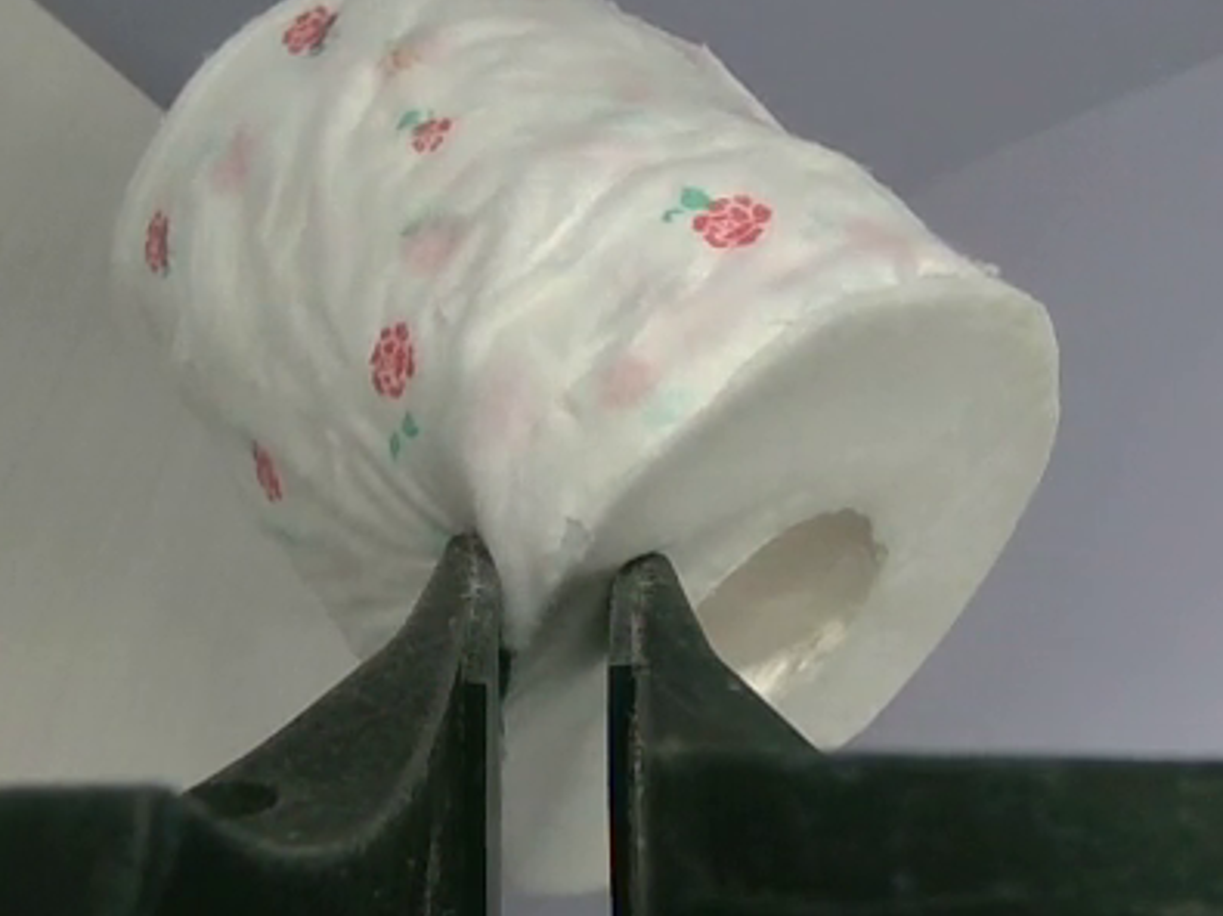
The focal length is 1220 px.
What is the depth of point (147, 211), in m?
0.177
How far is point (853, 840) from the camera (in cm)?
3.4
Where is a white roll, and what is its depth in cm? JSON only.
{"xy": [484, 264], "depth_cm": 13.9}
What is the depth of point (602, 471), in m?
0.126
